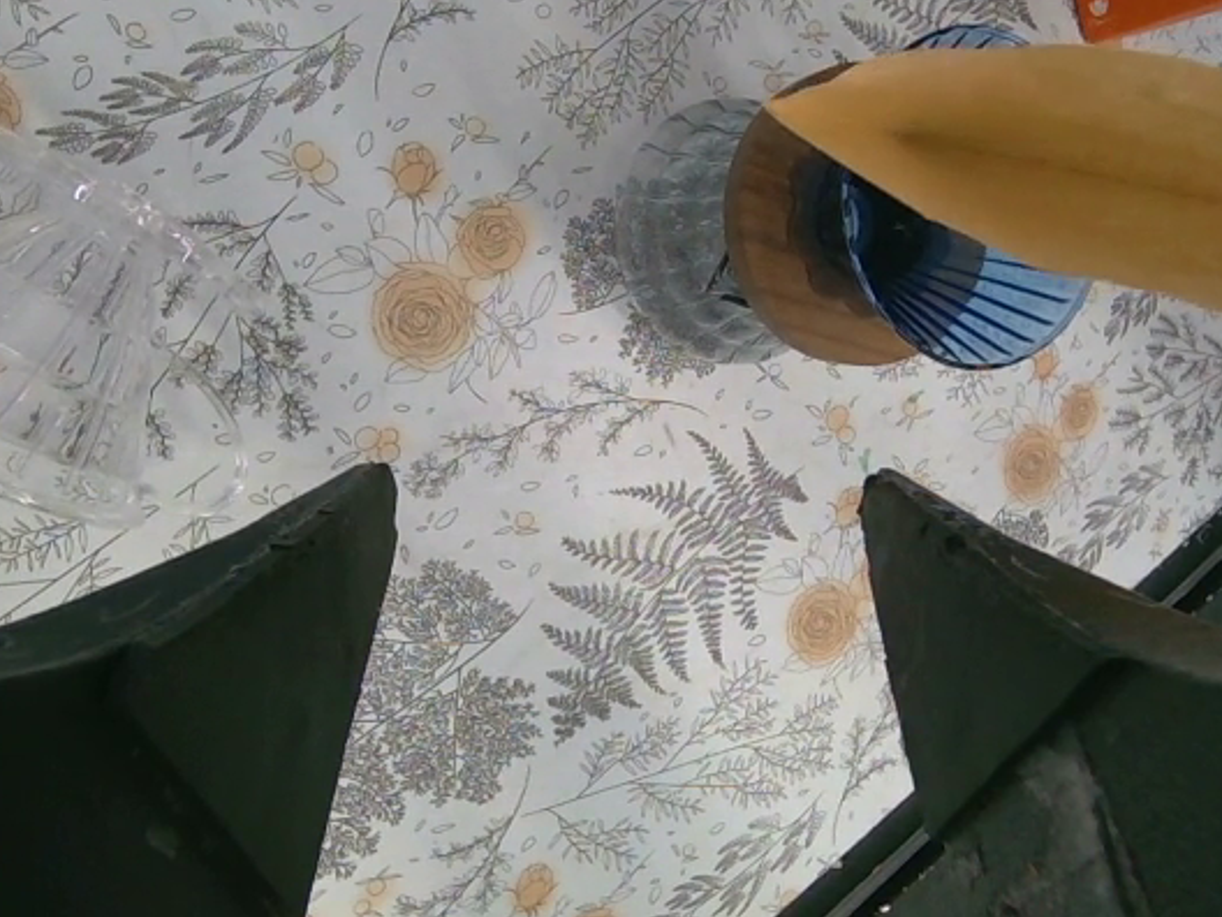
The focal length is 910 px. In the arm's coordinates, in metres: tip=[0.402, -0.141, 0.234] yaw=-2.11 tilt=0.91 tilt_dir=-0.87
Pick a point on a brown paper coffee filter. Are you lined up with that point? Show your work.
Brown paper coffee filter: at (1128, 167)
Where the gripper would land if lowered straight down: (413, 406)
Error right in the image ≈ 0.096 m
Error up in the image ≈ 0.058 m
Image right, in the arm's axes = (cos(yaw), sin(yaw)) = (cos(-2.11), sin(-2.11)) = (-0.513, -0.858)
Image up, in the arm's axes = (-sin(yaw), cos(yaw)) = (0.858, -0.513)
Move = error right × image right + error up × image up = 0.096 × (-0.513, -0.858) + 0.058 × (0.858, -0.513) = (0.001, -0.112) m
Goal = tip + move = (0.402, -0.141) + (0.001, -0.112) = (0.403, -0.253) m
Distance to move = √(0.001² + (-0.112)²) = 0.112 m
Lined up (within 0.02 m)? 0.112 ≥ 0.02, so no
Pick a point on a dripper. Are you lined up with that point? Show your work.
Dripper: at (33, 362)
Where the gripper would land if lowered straight down: (413, 406)
Error right in the image ≈ -0.127 m
Error up in the image ≈ 0.017 m
Image right, in the arm's axes = (cos(yaw), sin(yaw)) = (cos(-2.11), sin(-2.11)) = (-0.513, -0.858)
Image up, in the arm's axes = (-sin(yaw), cos(yaw)) = (0.858, -0.513)
Move = error right × image right + error up × image up = -0.127 × (-0.513, -0.858) + 0.017 × (0.858, -0.513) = (0.080, 0.100) m
Goal = tip + move = (0.402, -0.141) + (0.080, 0.100) = (0.482, -0.041) m
Distance to move = √(0.080² + 0.100²) = 0.128 m
Lined up (within 0.02 m)? 0.128 ≥ 0.02, so no
